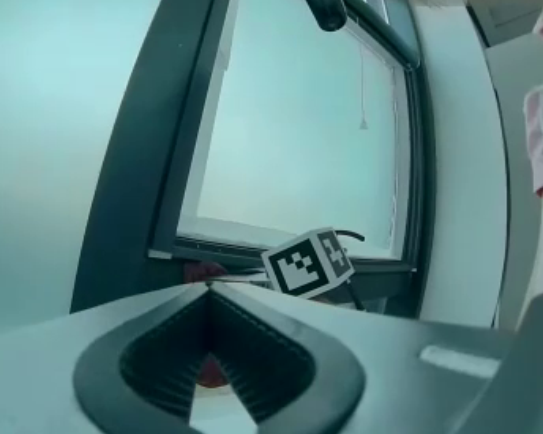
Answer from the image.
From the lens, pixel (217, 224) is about 44.9 centimetres away.
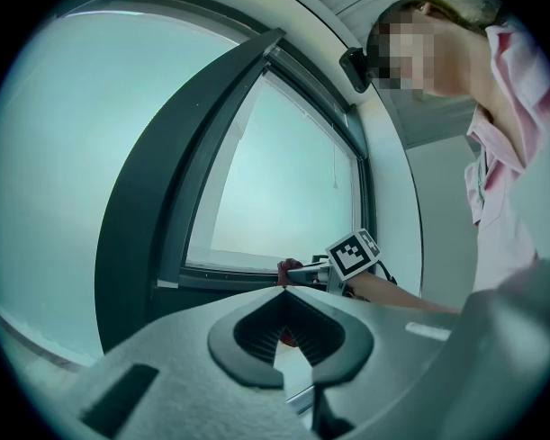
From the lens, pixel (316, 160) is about 56.1 centimetres away.
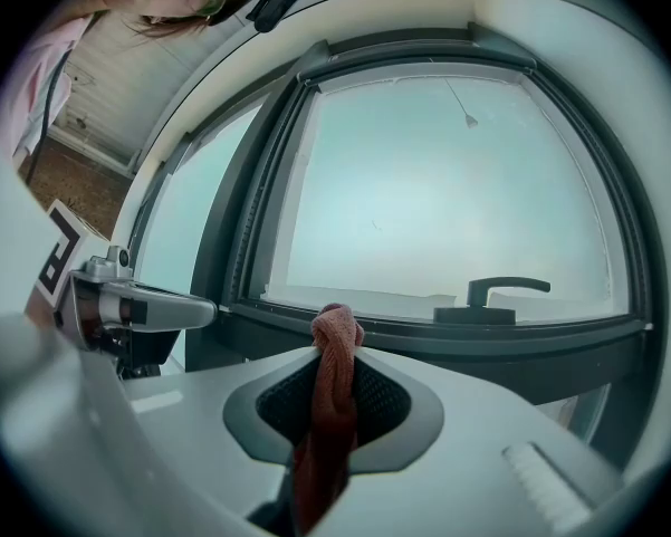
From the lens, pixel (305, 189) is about 37.5 centimetres away.
